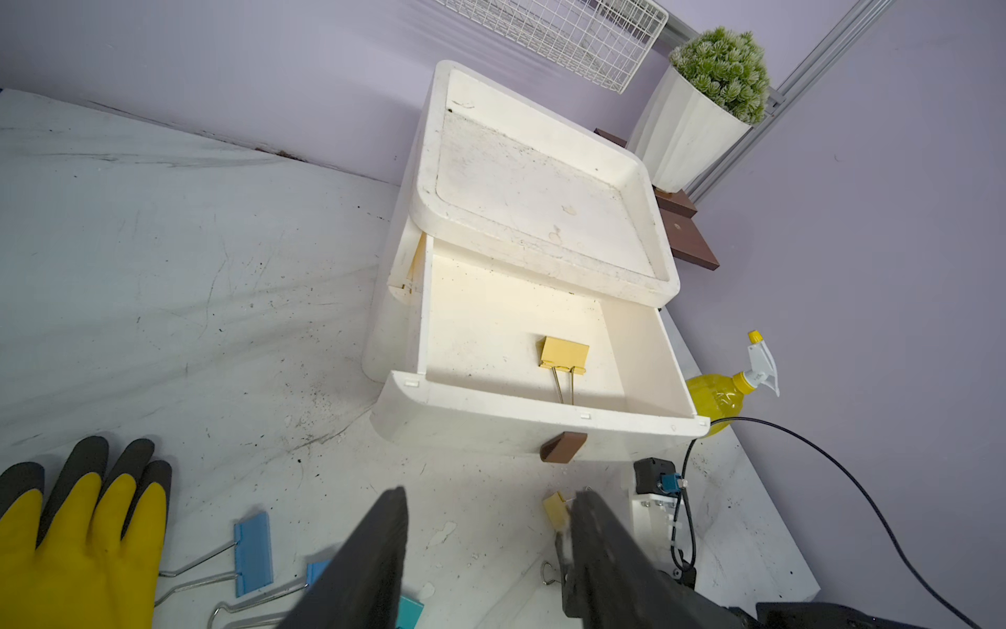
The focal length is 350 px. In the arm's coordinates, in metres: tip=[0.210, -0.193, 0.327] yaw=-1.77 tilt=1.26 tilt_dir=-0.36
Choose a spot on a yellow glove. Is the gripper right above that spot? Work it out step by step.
Yellow glove: at (78, 549)
Going straight down, the gripper lands at: (334, 612)
Offset right in the image ~ -0.181 m
Offset up in the image ~ 0.025 m
Image right, in the arm's axes = (cos(yaw), sin(yaw)) = (cos(-1.77), sin(-1.77)) = (-0.198, -0.980)
Image up, in the arm's axes = (-sin(yaw), cos(yaw)) = (0.980, -0.198)
Move = offset right * image right + offset up * image up = -0.181 * (-0.198, -0.980) + 0.025 * (0.980, -0.198) = (0.060, 0.172) m
New position = tip + move = (0.210, -0.193) + (0.060, 0.172) = (0.270, -0.021) m
Length of the move = sqrt(0.060**2 + 0.172**2) = 0.182 m
Lined up (within 0.02 m)? 0.182 >= 0.02, so no
